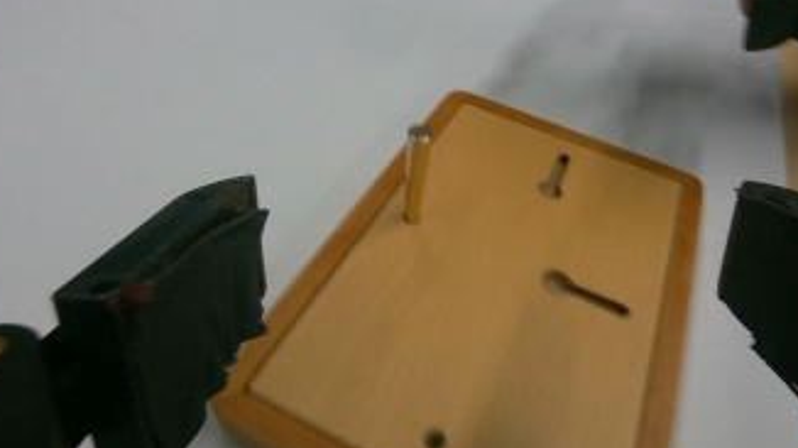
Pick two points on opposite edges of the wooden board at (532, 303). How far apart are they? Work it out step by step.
True size ≈ 12.6 cm
Opposite edges: (304, 274), (683, 323)
Size in the image = √((683 − 304)² + (323 − 274)²) = 382 px
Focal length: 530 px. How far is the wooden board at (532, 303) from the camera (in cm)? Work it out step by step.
Distance from the camera = focal length × true size ÷ size in the image = 530 × 12.6 ÷ 382 = 17.5 cm
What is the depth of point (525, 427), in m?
0.146
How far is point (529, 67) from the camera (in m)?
0.316
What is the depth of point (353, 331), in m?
0.160
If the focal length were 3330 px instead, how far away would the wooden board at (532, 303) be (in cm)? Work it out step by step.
Distance from the camera = focal length × true size ÷ size in the image = 3330 × 12.6 ÷ 382 = 109.8 cm
